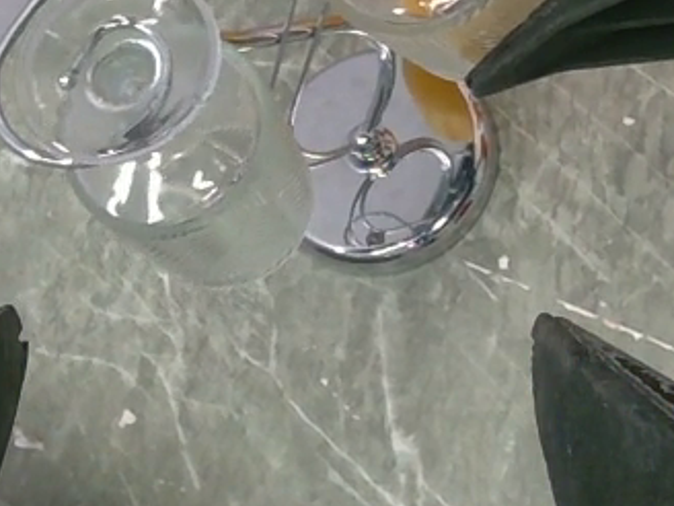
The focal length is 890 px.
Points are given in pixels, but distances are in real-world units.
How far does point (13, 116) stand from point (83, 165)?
2.7 centimetres

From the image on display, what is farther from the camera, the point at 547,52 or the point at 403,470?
the point at 403,470

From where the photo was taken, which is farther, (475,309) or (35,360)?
(35,360)

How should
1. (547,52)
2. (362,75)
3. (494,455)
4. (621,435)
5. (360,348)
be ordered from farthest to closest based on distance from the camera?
1. (362,75)
2. (360,348)
3. (494,455)
4. (547,52)
5. (621,435)

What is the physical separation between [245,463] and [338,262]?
13.5 cm

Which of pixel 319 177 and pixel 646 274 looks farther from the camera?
pixel 319 177

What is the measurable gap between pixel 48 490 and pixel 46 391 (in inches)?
2.58

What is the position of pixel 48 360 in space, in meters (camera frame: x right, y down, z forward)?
(-0.199, 0.074, 0.607)

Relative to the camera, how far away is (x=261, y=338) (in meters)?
0.56

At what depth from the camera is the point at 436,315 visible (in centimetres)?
53.1

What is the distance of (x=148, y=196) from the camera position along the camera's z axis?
0.24 metres

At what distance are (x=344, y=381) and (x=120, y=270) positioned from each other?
0.18m

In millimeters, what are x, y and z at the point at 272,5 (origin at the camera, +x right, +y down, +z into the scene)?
(-47, -179, 634)

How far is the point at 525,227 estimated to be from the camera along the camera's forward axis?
0.53 meters

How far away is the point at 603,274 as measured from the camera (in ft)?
1.67

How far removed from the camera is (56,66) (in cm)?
23.7

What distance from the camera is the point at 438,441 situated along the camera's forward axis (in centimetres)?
51.0

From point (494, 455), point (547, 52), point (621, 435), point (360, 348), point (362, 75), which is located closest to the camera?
point (621, 435)

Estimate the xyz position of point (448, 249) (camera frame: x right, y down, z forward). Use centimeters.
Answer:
(6.7, -0.2, 53.9)

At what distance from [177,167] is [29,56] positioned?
5.2cm

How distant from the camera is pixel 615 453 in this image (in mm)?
110

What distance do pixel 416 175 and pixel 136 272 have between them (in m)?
0.20

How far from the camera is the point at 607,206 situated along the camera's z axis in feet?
1.70
